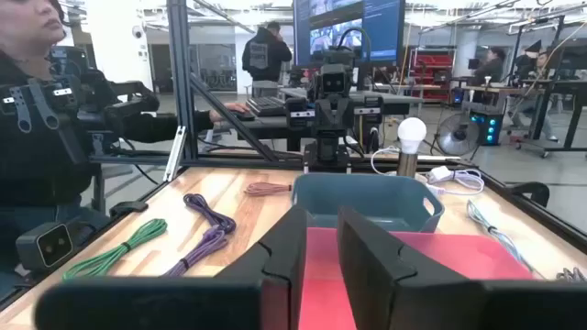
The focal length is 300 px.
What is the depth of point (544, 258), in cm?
41.2
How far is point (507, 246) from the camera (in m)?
0.43
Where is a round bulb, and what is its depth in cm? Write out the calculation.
Pixel: (413, 126)
Endpoints: (412, 117), (412, 153)
Span in the image = 153 − 117 = 36 px
Actual span ≈ 7.5 cm
Distance = focal length × actual span ÷ span in the image = 300 × 7.5 ÷ 36 = 62.5 cm
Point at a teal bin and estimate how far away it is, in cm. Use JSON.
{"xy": [390, 198], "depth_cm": 49.7}
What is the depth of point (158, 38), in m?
3.84
